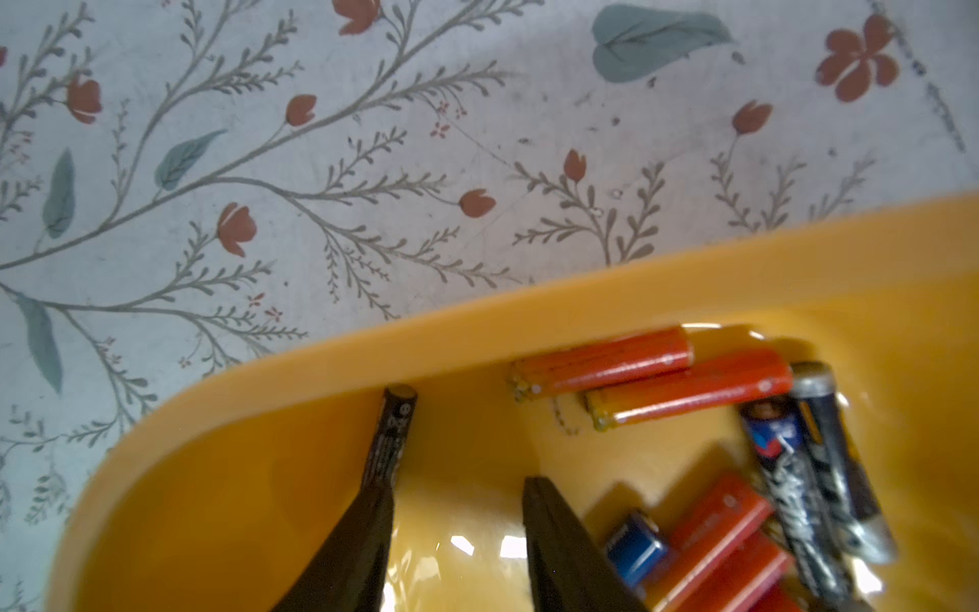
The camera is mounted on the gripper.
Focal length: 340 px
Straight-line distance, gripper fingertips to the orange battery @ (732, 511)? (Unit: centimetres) 6
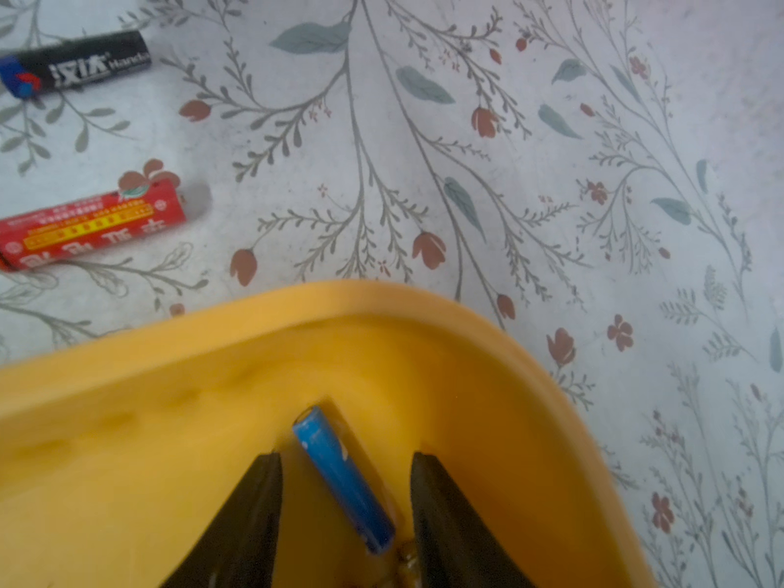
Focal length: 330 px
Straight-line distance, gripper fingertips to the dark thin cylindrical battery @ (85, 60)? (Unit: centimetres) 15
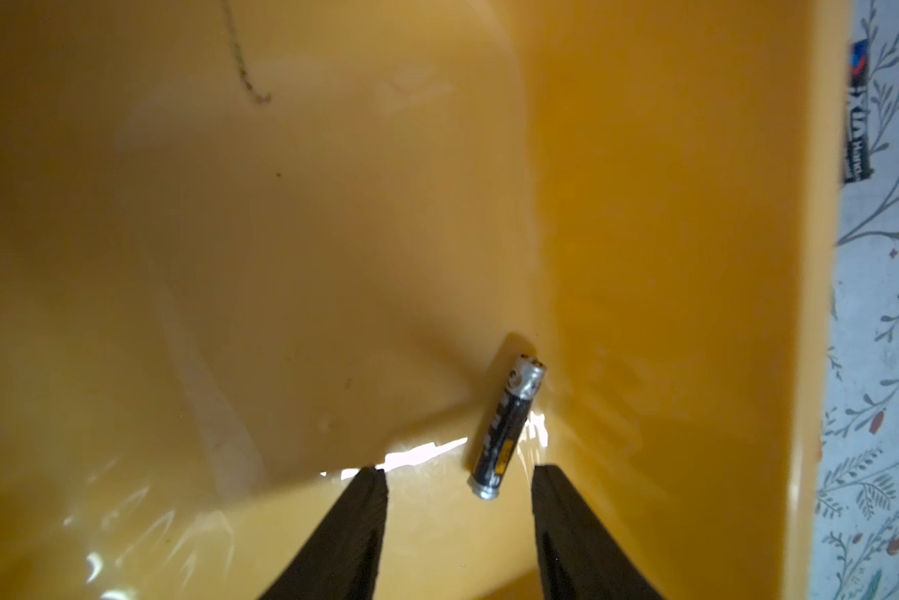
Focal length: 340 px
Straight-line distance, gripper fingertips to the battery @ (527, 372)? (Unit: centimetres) 3
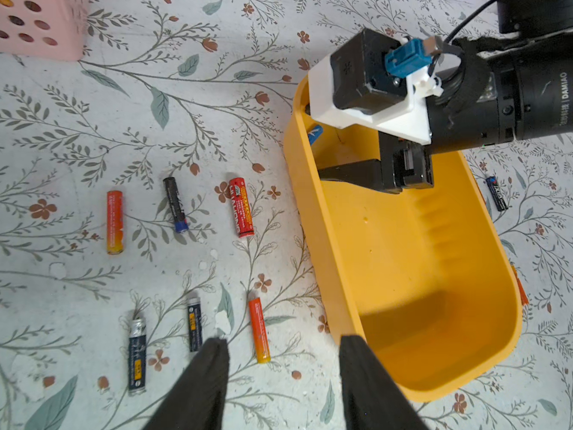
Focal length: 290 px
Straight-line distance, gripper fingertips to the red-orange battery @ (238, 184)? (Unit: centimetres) 17
